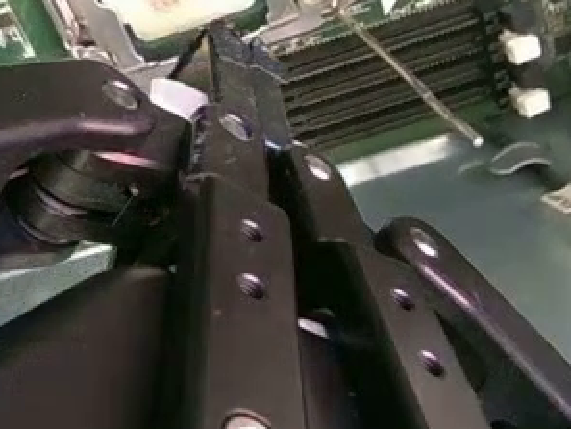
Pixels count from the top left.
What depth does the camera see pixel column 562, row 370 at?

0.111 m

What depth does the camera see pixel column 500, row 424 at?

0.109 m

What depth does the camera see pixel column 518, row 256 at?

0.225 m

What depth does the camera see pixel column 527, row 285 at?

0.217 m

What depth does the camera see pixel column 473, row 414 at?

0.085 m

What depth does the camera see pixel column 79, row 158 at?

0.102 m

